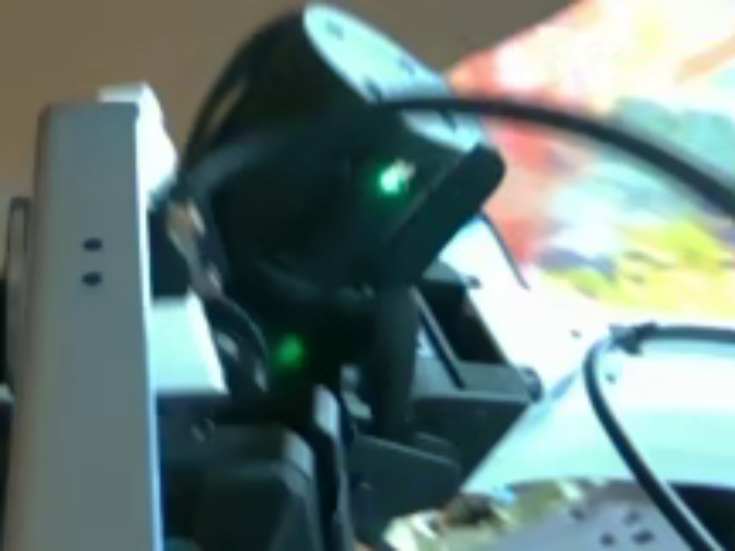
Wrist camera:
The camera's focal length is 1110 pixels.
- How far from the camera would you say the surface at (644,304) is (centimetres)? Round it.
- ~285 centimetres
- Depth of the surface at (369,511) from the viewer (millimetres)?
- ~343 millimetres
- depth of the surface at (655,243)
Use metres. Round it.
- ~2.78 metres
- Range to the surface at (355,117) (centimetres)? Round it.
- ~27 centimetres
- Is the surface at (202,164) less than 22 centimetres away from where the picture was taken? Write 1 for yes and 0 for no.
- 0
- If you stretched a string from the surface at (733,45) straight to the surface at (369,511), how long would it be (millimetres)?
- ~2574 millimetres
